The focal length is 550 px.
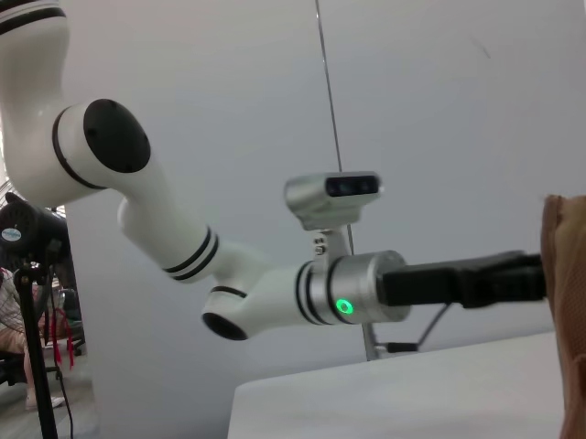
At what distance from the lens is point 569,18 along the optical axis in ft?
2.654

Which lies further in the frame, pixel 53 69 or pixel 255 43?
pixel 255 43

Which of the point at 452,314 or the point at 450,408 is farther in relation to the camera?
the point at 452,314

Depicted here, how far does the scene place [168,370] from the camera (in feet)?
2.674

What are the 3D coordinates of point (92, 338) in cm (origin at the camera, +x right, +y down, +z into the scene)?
(-30.0, 17.2, 81.1)

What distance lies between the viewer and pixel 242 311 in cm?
54.0

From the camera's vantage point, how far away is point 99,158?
1.442 ft

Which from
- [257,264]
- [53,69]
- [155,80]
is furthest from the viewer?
[155,80]

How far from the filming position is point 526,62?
0.810 metres

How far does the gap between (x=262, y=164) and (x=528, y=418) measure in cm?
46.3

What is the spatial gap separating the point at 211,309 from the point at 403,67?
46.2cm

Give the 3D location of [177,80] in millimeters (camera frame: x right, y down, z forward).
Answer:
(-172, -198, 788)

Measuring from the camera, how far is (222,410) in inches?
32.26

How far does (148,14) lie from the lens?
78.2 centimetres

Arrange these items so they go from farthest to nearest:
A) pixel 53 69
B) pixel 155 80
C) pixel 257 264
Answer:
pixel 155 80 → pixel 257 264 → pixel 53 69

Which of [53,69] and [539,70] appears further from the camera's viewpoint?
[539,70]

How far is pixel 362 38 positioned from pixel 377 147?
0.513ft

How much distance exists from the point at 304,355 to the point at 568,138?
49.9cm

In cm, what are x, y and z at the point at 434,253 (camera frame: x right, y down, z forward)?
(19.8, 4.8, 81.3)

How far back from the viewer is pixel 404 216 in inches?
31.82

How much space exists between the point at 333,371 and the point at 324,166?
29.7cm

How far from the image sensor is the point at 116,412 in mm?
815

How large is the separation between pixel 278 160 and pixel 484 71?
1.064ft
